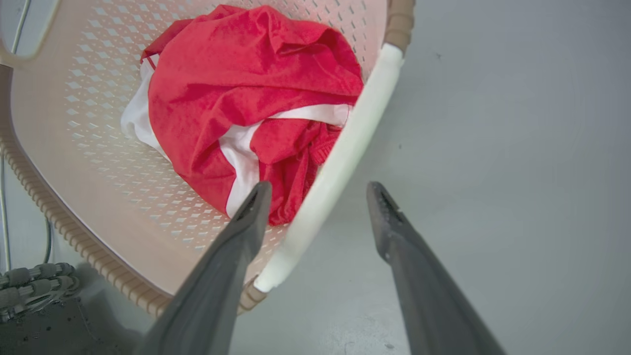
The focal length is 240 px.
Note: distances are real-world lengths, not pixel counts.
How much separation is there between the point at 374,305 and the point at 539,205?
193 mm

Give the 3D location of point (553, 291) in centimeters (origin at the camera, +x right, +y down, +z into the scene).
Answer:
(23.8, 11.4, 22.3)

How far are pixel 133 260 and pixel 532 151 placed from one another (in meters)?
0.356

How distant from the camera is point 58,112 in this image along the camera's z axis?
0.227 m

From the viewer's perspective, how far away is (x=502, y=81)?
0.782ft

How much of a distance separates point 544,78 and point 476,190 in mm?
130

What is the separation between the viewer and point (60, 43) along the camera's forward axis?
22.6 centimetres

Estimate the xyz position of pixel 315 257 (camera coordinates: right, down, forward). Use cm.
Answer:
(0.4, 9.2, 27.0)

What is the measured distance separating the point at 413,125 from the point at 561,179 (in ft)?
0.498

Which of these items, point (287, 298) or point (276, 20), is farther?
point (287, 298)

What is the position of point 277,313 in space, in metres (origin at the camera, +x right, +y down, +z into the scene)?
(-0.040, 0.160, 0.278)

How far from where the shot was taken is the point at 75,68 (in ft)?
0.786

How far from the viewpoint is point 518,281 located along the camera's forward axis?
9.11 inches

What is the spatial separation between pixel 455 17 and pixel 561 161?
18.2 cm

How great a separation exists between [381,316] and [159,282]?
0.216 metres

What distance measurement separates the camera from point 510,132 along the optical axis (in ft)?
0.776

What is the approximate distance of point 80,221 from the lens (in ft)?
0.561

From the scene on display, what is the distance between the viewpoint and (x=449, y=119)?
0.251 metres

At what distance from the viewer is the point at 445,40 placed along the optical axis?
0.251 meters
